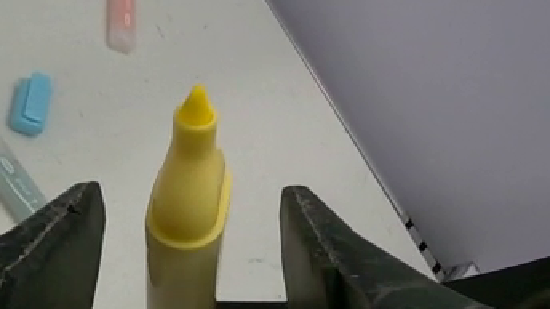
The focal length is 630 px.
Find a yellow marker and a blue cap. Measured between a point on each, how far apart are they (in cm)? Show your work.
Yellow marker: pixel (189, 200), depth: about 10.6 cm
Blue cap: pixel (29, 106), depth: about 44.7 cm
Difference in the image plane: about 12.9 cm
Depth difference = 44.7 - 10.6 = 34.1 cm
Distance = sqrt(difference in the image plane^2 + depth difference^2) = sqrt(12.9^2 + 34.1^2) = 36.5 cm
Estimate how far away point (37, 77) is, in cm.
46.2
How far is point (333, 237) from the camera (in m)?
0.105
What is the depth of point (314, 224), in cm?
11.3
